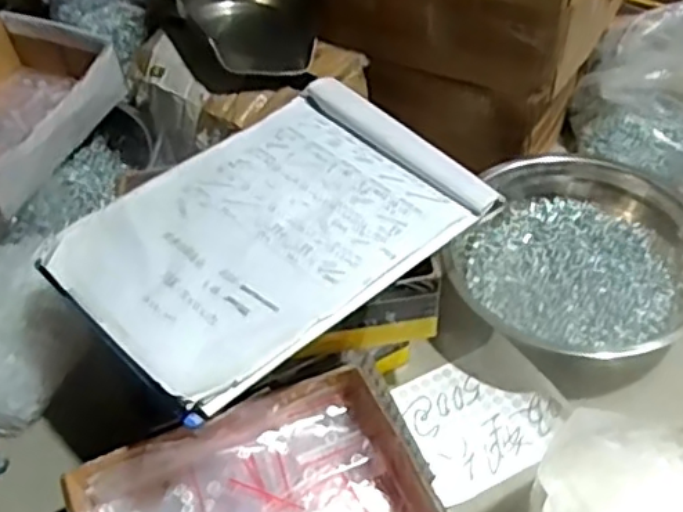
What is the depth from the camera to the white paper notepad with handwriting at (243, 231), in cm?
61.3
